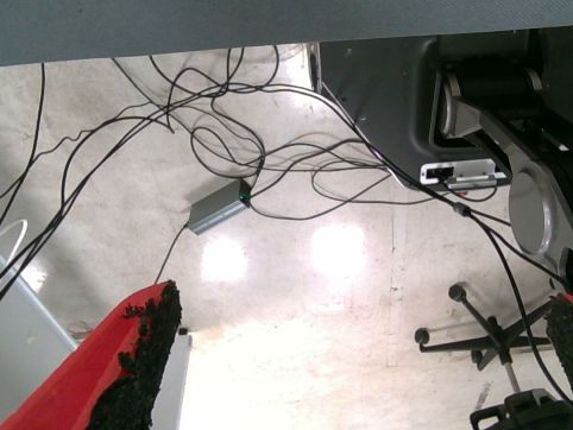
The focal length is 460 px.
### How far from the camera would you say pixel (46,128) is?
1293 millimeters

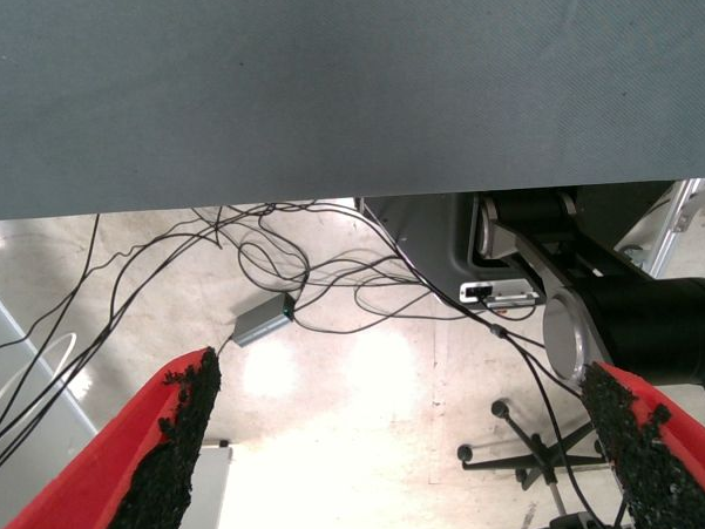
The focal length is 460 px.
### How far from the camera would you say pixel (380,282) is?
1422 millimeters

